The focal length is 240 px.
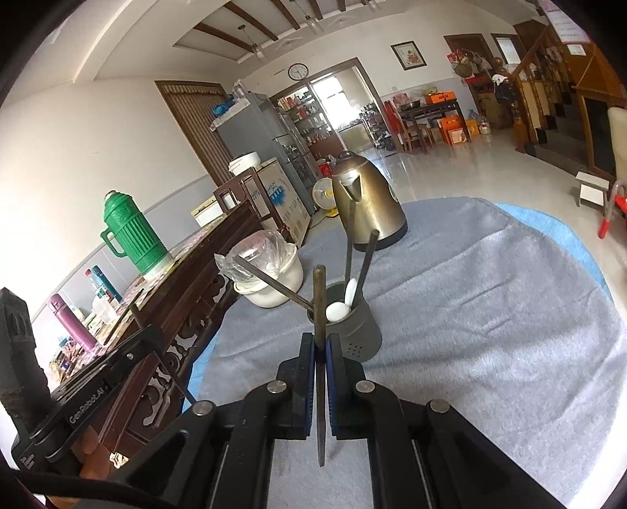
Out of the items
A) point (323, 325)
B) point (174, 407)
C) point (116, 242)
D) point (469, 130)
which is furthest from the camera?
point (469, 130)

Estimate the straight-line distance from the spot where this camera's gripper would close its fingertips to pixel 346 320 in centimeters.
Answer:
15.6

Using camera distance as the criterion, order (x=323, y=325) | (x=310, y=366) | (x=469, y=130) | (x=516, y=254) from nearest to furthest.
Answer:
1. (x=310, y=366)
2. (x=323, y=325)
3. (x=516, y=254)
4. (x=469, y=130)

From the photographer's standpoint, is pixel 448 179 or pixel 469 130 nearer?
pixel 448 179

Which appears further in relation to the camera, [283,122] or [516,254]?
[283,122]

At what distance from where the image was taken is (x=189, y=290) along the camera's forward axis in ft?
1.887

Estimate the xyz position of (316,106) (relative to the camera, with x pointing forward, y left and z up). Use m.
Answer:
(3.530, 0.022, 3.029)

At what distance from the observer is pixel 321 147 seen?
3.891m

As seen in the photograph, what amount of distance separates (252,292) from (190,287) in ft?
0.693

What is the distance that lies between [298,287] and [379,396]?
48.8cm

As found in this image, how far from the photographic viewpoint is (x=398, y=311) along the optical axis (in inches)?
14.48

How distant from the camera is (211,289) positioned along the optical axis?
0.653 meters

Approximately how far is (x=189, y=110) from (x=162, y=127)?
25.26 inches

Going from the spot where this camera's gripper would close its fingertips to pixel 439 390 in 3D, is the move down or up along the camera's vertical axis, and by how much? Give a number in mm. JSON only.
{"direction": "down", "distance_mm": 100}

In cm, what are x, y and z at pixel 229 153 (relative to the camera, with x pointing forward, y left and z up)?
(256.5, 108.5, 151.2)

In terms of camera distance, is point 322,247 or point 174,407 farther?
point 322,247

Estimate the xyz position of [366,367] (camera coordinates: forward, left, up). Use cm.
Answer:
(31.6, -6.9, -12.8)

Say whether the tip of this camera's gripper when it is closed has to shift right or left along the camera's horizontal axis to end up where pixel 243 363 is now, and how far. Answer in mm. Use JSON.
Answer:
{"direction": "left", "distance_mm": 148}

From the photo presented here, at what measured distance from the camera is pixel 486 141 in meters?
2.470

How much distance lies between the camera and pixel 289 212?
2231 millimetres

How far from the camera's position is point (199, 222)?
1.732 m

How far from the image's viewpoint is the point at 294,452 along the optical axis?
0.254 m

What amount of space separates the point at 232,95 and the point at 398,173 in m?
2.318

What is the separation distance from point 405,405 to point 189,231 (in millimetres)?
2079

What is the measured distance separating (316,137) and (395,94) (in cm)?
165.1

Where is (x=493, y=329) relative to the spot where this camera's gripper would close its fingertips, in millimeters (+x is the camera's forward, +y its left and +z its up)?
(124, -233, -34)

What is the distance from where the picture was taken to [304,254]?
0.697 meters
